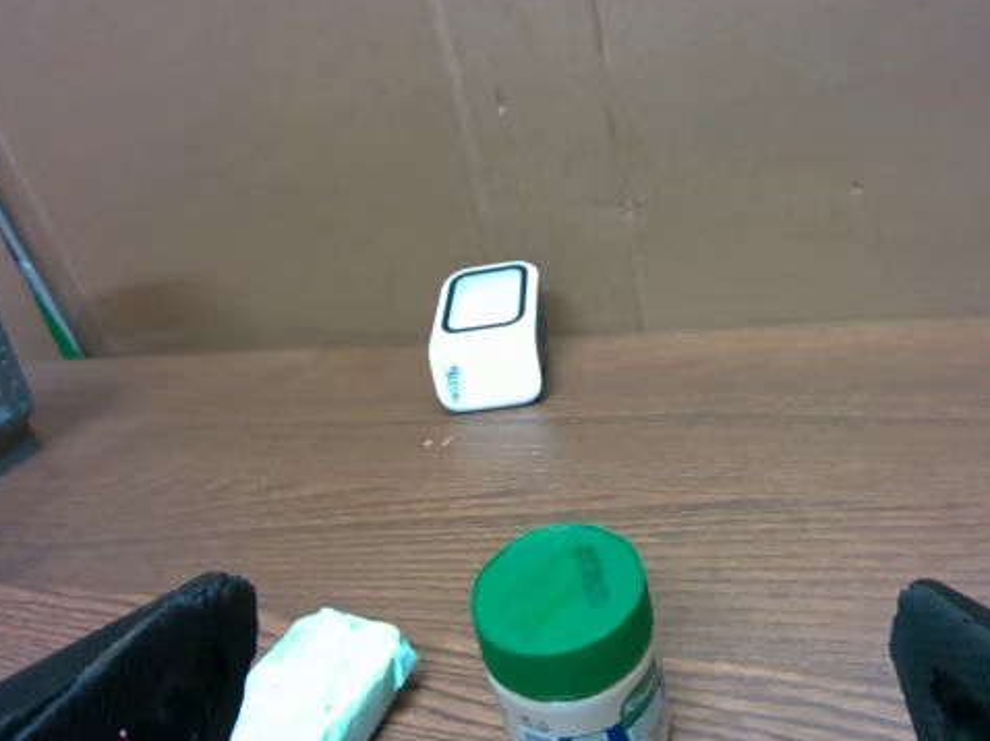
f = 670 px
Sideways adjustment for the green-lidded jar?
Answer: Left: 0.006 m
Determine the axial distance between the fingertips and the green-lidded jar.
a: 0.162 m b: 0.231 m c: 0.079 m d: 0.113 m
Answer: d
